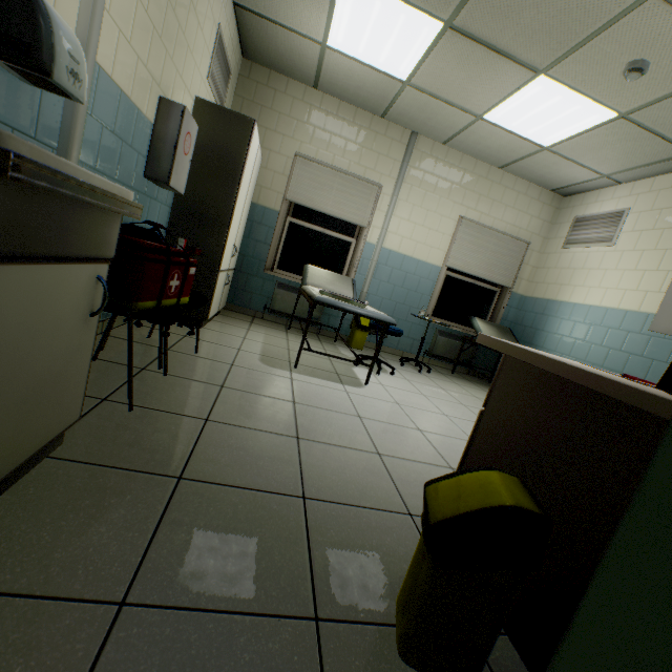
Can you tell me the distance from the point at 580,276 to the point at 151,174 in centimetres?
546

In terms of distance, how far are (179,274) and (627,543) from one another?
6.53ft

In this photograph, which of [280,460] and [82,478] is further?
[280,460]

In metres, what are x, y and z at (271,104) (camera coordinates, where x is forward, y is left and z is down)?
(4.60, 0.88, -3.17)

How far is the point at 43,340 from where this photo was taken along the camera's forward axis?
37.4 inches

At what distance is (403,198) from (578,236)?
2681 millimetres

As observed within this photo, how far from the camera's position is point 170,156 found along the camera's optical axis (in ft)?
8.43

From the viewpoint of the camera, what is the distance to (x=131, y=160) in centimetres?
234

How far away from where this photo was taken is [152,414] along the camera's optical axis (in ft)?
5.53

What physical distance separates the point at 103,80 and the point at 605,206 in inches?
232

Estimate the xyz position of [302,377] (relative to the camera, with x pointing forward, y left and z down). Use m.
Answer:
(2.99, 0.29, 0.37)

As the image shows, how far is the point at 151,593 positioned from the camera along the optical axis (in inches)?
34.2

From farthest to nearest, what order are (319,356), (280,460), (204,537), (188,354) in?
(319,356) → (188,354) → (280,460) → (204,537)

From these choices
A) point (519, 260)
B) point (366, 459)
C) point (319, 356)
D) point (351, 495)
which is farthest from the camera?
point (519, 260)

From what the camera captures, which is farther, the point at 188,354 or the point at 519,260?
the point at 519,260

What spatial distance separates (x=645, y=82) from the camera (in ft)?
9.51

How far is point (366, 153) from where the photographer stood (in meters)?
4.93

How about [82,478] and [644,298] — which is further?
[644,298]

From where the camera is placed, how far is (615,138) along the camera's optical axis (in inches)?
146

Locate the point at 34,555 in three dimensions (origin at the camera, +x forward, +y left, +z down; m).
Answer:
(0.87, 0.78, 0.57)

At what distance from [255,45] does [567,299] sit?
17.7ft

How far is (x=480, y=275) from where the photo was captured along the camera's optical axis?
558cm

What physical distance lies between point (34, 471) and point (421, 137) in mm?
5653
